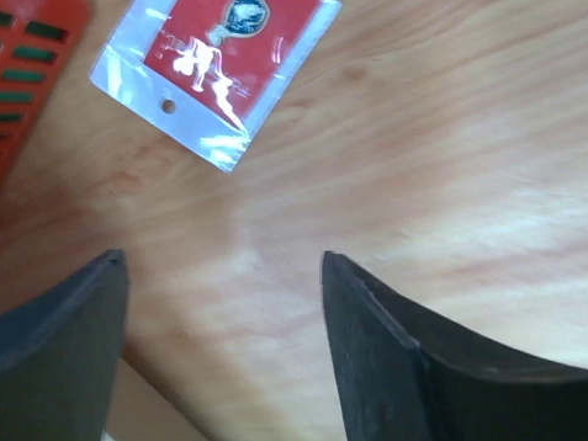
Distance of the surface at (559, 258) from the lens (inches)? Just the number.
10.3

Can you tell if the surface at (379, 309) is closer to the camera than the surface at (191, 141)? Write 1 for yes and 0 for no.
1

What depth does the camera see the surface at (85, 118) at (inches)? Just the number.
12.2

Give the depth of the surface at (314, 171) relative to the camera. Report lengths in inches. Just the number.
11.1

